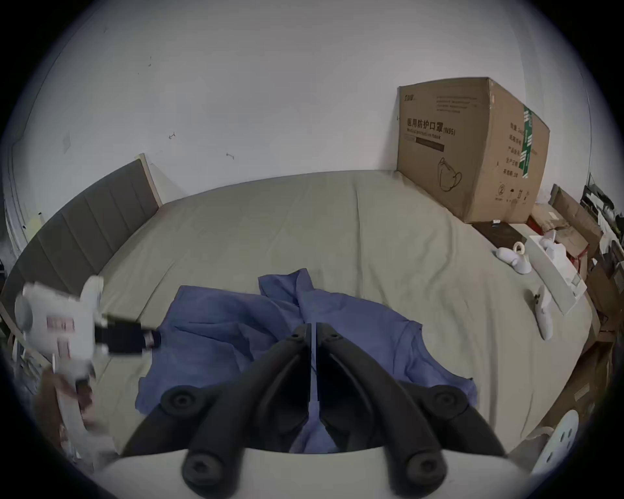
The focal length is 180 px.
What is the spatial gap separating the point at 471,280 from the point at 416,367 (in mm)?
242

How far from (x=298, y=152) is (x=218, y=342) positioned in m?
0.914

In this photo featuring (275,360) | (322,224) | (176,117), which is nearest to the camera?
(275,360)

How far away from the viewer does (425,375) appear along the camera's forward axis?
188 mm

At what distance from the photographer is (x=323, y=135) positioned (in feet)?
2.717

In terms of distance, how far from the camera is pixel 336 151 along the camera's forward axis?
885 millimetres

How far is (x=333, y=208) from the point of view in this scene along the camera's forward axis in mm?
579

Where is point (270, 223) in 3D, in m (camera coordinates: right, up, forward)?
(-0.124, 0.079, 0.537)

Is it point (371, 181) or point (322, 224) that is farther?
point (371, 181)

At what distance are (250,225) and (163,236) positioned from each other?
38.9cm

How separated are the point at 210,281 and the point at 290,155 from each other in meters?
0.774

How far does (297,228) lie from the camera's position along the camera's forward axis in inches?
19.72

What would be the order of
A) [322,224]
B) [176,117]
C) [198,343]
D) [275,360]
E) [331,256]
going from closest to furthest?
[275,360]
[198,343]
[331,256]
[322,224]
[176,117]

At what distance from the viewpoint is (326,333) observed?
0.303 ft

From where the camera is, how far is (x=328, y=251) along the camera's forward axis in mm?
414

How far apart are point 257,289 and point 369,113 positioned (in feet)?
3.184

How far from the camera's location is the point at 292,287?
326 millimetres

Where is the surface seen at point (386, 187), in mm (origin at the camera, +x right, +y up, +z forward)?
(309, 258, 702)

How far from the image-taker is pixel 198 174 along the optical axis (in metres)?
0.886

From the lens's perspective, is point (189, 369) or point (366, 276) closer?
point (189, 369)

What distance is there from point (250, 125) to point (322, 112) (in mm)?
366

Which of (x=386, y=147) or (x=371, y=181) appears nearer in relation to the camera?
(x=371, y=181)

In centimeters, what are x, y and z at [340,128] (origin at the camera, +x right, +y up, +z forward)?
(14.6, 62.3, 80.9)
